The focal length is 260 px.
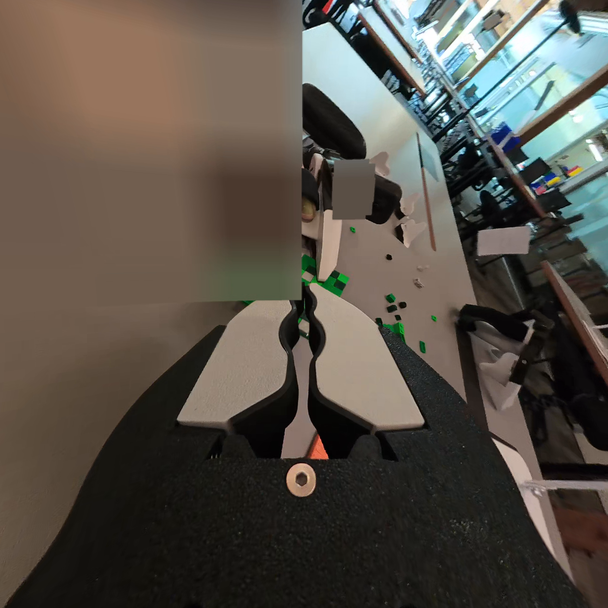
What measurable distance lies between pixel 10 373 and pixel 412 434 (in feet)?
0.61

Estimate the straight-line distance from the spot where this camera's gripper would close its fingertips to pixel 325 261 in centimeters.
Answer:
5.0

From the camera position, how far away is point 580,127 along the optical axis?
4.24 meters

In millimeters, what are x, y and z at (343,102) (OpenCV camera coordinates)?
(112, -575, 729)

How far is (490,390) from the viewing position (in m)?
0.42

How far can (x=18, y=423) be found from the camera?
12.3 centimetres

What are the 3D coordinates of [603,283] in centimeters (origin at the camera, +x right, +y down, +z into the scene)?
(407.5, -28.2, 347.1)

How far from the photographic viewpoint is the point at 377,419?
64 mm

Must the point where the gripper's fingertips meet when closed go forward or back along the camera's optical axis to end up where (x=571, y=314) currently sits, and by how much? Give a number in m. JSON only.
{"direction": "forward", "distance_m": 1.244}

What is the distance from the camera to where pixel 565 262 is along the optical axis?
395.2 centimetres

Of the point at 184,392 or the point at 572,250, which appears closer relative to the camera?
the point at 184,392

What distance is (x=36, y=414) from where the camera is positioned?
0.13m

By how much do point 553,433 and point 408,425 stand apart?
11.665 ft

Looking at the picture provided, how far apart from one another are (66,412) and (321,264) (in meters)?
0.17

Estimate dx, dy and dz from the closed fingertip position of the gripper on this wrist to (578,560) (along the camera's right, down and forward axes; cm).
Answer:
(190.8, 179.5, 162.9)

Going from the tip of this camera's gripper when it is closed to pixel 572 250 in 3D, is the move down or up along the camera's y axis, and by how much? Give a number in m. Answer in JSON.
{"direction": "up", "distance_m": 0.810}

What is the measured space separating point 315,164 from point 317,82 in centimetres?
63.0

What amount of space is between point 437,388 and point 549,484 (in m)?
0.42

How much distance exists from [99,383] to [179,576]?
14.6cm

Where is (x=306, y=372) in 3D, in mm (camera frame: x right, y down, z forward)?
(2, 62, 231)

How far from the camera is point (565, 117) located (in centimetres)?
426.7

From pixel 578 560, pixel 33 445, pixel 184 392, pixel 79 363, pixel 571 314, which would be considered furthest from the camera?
pixel 578 560

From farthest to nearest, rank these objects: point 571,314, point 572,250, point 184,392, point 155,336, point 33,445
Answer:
point 572,250 → point 571,314 → point 155,336 → point 33,445 → point 184,392

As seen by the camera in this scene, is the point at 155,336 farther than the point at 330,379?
Yes

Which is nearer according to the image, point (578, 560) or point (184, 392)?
point (184, 392)

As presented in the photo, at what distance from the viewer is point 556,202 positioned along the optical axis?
9.043 ft

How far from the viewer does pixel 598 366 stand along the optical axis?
118.3 centimetres
